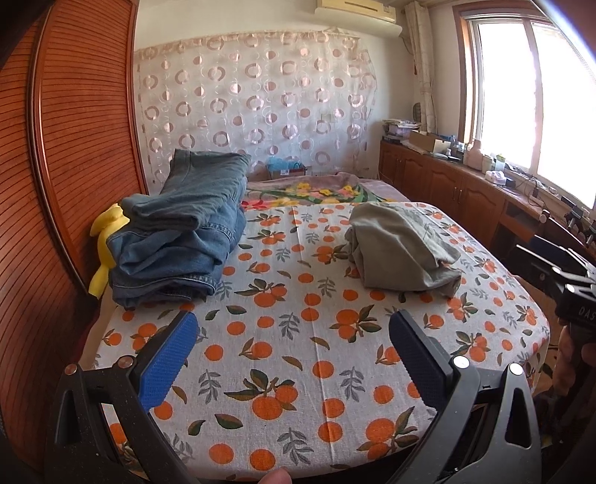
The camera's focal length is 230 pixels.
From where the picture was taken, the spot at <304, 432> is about 0.151 m away.
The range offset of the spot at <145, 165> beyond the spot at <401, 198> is 0.453 m.
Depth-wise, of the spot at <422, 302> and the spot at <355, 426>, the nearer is the spot at <355, 426>.
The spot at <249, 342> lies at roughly 0.232 m from the camera.
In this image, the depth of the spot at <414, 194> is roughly 1.776 m.
